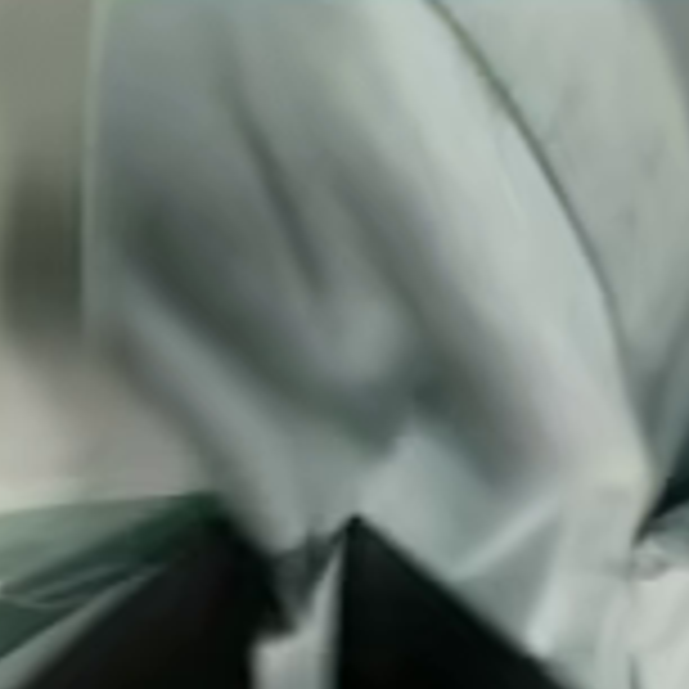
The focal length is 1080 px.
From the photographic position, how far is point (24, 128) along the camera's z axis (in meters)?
0.12

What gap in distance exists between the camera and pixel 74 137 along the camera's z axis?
121mm

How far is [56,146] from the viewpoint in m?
0.12

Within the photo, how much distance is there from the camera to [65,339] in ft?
0.45

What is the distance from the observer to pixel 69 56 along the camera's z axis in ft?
0.38

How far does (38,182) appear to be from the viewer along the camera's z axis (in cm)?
12.2

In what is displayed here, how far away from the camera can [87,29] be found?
0.374 ft

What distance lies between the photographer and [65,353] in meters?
0.14
